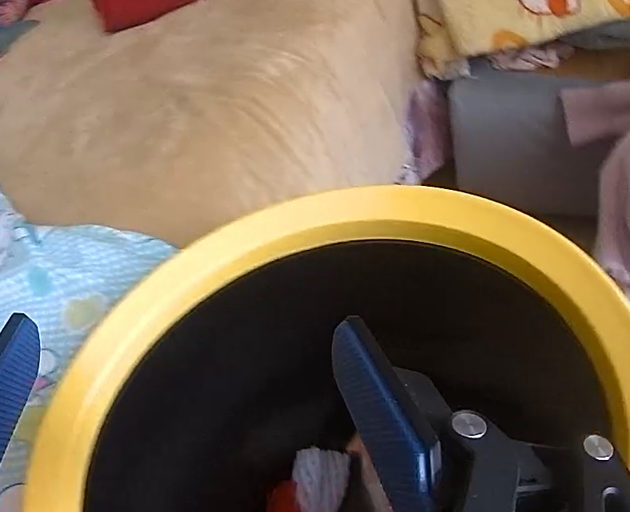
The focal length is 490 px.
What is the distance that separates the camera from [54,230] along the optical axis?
0.32 m

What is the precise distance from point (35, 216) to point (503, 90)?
1.904ft

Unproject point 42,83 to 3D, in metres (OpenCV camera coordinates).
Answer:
(-0.394, -0.253, 0.611)

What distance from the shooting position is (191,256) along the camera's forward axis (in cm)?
25.0

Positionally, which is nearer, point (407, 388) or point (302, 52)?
point (407, 388)

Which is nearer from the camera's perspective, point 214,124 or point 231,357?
point 231,357

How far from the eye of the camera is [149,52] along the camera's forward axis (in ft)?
1.77

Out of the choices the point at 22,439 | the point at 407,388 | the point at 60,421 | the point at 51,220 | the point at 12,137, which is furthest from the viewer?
the point at 12,137

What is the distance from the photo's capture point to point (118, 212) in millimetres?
347

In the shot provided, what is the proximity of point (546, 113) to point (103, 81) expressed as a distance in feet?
1.87

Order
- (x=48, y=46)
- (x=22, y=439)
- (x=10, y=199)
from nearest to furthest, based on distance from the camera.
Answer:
(x=22, y=439), (x=10, y=199), (x=48, y=46)

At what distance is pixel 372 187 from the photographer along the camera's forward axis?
24.8cm

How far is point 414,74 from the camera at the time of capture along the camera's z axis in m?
0.65

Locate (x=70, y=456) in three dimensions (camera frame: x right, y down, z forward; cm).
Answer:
(-10.7, 9.8, 19.6)

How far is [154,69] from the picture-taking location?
498 mm

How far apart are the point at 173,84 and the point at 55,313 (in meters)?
0.27

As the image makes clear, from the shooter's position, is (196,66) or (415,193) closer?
(415,193)

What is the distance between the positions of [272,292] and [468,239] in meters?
0.11

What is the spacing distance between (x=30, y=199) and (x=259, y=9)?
32.7 centimetres

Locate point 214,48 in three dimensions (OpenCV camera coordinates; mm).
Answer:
(-99, -218, 477)

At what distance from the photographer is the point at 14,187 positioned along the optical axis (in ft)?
1.43

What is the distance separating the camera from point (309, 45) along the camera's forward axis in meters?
0.45

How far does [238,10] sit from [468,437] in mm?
550
